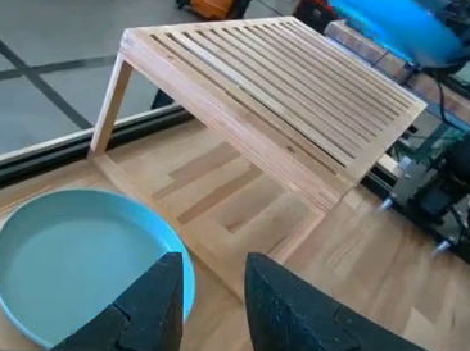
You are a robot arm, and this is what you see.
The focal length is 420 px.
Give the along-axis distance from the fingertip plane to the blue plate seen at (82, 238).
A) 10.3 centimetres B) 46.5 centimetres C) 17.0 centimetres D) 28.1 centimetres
D
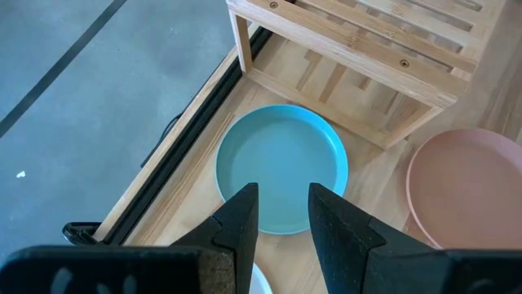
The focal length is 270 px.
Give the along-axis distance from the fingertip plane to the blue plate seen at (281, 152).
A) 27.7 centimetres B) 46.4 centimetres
A
